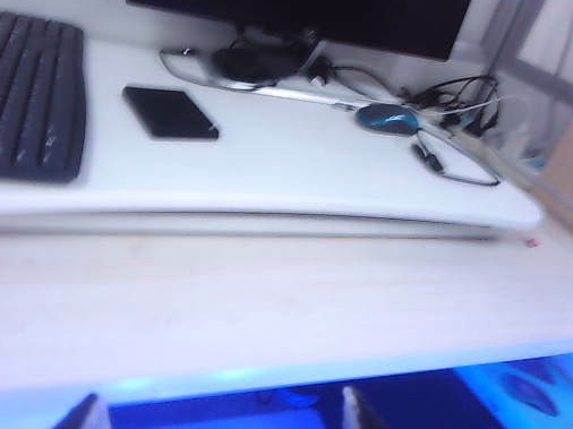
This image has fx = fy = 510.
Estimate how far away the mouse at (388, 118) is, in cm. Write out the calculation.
Real span ≈ 9.2 cm
Opposite edges: (355, 115), (418, 121)
Span in pixels = sqrt((418 - 355)^2 + (121 - 115)^2) = 63 px
Distance from the camera = focal length * real span / span in pixels = 510 * 9.2 / 63 = 74.5 cm
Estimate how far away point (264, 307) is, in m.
0.453
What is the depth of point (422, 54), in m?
0.873
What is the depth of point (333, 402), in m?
1.221
